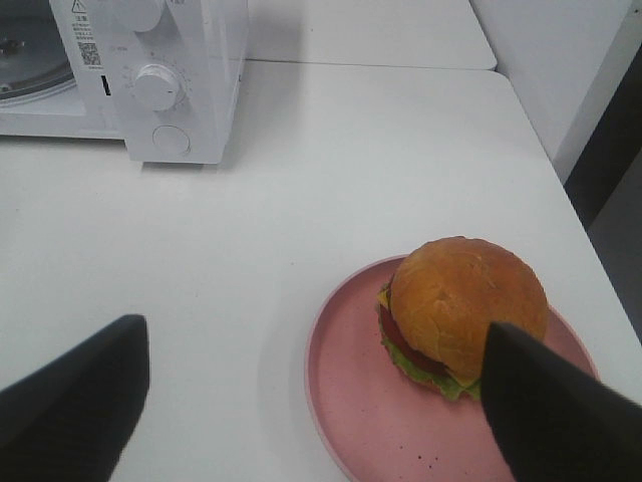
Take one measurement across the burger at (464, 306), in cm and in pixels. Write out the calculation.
True size ≈ 10.8 cm
Endpoints: (399, 367), (518, 257)
Size in the image = √((518 − 399)² + (367 − 257)²) = 162 px
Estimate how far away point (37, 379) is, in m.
0.085
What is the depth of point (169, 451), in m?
0.325
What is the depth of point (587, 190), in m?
1.121
